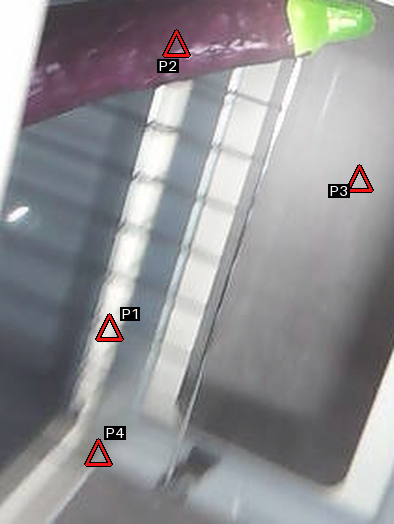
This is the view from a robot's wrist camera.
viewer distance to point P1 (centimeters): 41.8
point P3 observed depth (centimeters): 39.8
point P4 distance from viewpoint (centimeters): 43.3
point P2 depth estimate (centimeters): 28.7
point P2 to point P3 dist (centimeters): 14.5
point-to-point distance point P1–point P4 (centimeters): 6.3
